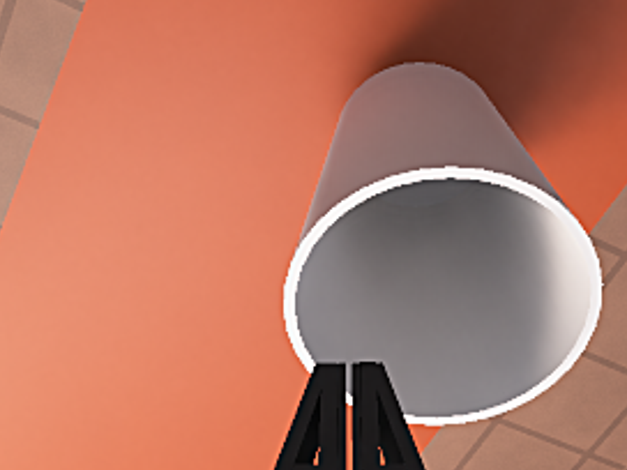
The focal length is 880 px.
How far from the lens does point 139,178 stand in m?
0.345

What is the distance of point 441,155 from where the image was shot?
0.226 m

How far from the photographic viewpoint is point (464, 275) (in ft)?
1.004

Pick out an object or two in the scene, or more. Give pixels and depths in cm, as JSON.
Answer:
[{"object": "cup", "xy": [439, 254], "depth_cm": 31.9}]

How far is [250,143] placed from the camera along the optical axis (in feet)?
1.100
